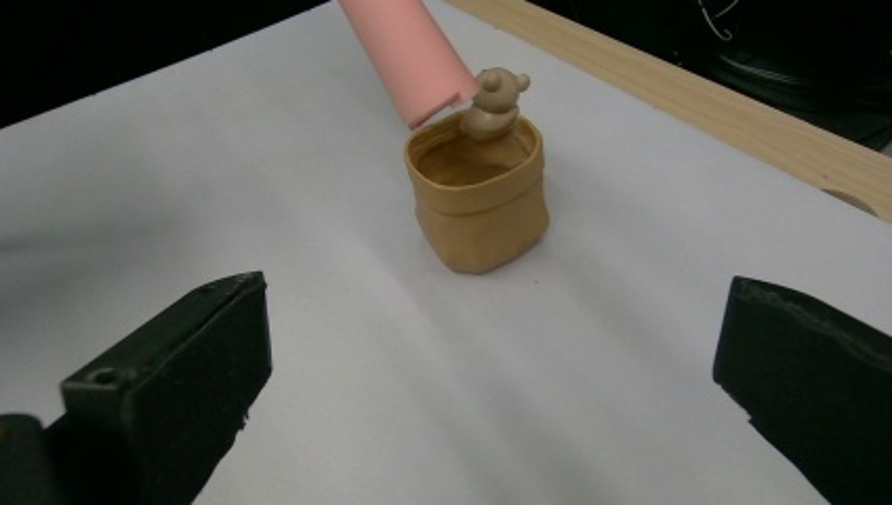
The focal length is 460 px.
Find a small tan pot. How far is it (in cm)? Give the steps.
Location: (478, 194)
Edges: (412, 185), (544, 159)
Apparent size = sqrt((544 - 412)^2 + (185 - 159)^2) = 135 px
Physical size ≈ 7.3 cm
Depth = focal length * physical size / apparent size = 460 * 7.3 / 135 = 24.9 cm
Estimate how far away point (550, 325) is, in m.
0.266
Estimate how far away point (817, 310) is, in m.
0.069
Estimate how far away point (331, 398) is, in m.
0.253
